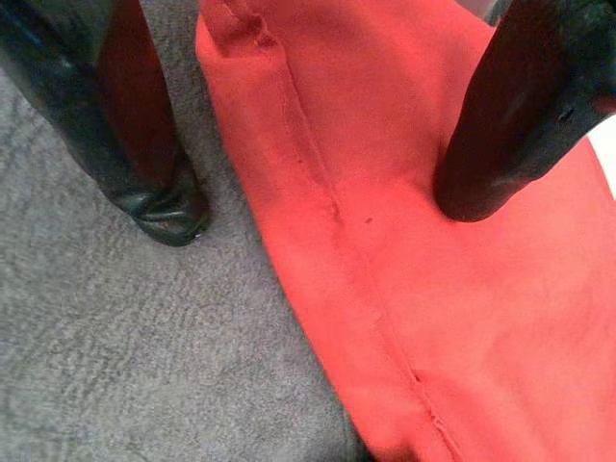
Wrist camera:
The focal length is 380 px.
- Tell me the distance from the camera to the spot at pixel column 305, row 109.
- approximately 0.09 m
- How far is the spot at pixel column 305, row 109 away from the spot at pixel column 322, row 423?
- approximately 0.09 m
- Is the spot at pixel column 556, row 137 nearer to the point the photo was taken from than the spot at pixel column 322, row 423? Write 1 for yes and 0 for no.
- 1
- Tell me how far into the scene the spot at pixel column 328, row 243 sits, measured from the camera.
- approximately 0.09 m
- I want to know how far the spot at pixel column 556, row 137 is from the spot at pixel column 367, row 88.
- approximately 0.05 m
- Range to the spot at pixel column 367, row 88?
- approximately 0.10 m
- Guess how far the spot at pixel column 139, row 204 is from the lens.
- approximately 0.07 m
